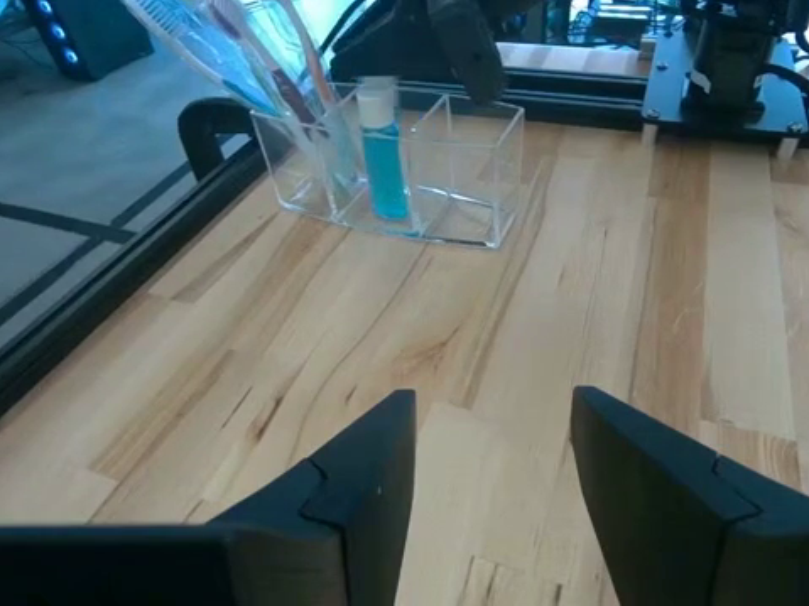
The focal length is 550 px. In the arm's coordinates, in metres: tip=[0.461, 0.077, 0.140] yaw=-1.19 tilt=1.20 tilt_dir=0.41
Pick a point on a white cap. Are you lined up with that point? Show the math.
White cap: pixel (375, 93)
Going straight down, the gripper lands: below the picture
Error right in the picture ≈ -0.061 m
Error up in the picture ≈ 0.282 m
Picture right, in the arm's axes = (cos(yaw), sin(yaw)) = (cos(-1.19), sin(-1.19)) = (0.372, -0.928)
Picture up, in the arm's axes = (-sin(yaw), cos(yaw)) = (0.928, 0.372)
Move = error right × picture right + error up × picture up = -0.061 × (0.372, -0.928) + 0.282 × (0.928, 0.372) = (0.239, 0.162) m
Target = tip + move = (0.461, 0.077) + (0.239, 0.162) = (0.700, 0.239) m
Distance to move = √(0.239² + 0.162²) = 0.289 m
Lined up (within 0.02 m)? 0.289 ≥ 0.02, so no
